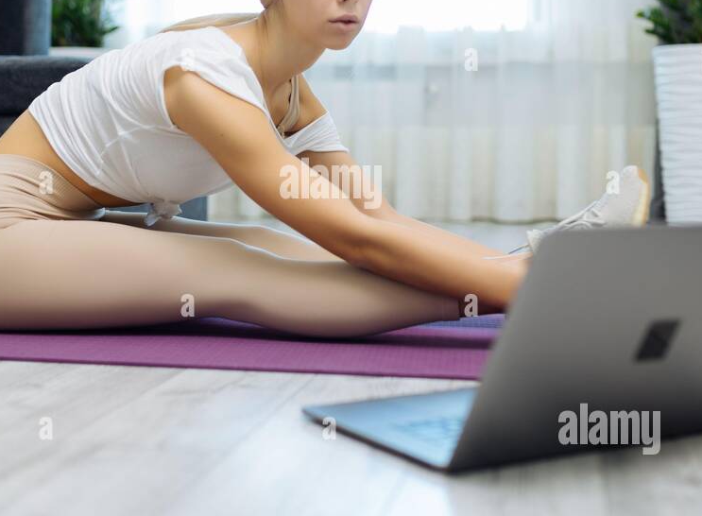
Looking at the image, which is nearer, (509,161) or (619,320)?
(619,320)

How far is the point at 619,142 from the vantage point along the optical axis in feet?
14.8

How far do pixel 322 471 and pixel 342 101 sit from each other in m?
3.77

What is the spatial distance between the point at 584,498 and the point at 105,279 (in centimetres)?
93

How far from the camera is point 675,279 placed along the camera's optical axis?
3.13 ft

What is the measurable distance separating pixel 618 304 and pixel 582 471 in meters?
0.18

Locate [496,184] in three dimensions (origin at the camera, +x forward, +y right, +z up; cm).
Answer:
(463, 60, 30)

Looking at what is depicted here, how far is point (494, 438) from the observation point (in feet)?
3.27

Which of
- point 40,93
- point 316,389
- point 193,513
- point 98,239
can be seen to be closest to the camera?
point 193,513

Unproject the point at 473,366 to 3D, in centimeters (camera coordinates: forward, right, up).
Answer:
(152, 17, -15)

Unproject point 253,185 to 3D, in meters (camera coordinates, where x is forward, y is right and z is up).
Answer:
(1.53, -0.13, 0.10)

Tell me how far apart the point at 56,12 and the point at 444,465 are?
12.7 ft

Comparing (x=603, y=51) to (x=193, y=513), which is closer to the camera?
(x=193, y=513)

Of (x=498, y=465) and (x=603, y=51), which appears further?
(x=603, y=51)

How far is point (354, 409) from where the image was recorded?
1217 mm

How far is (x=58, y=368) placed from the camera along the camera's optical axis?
1.51 meters

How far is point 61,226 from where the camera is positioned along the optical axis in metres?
1.69

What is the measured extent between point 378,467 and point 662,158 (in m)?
3.50

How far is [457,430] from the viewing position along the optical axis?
1.13 m

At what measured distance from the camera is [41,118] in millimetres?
1823

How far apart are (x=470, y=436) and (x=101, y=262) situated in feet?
2.75

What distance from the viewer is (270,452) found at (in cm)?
108

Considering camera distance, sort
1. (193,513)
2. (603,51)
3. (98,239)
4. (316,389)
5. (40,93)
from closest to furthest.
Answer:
(193,513) → (316,389) → (98,239) → (40,93) → (603,51)
